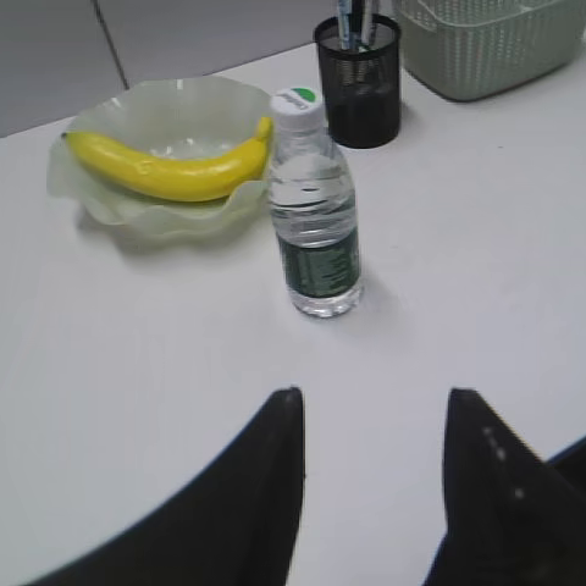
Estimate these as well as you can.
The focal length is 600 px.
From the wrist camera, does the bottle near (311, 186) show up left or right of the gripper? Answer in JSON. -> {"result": "left"}
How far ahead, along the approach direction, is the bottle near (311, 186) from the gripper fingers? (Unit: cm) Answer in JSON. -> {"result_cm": 26.5}
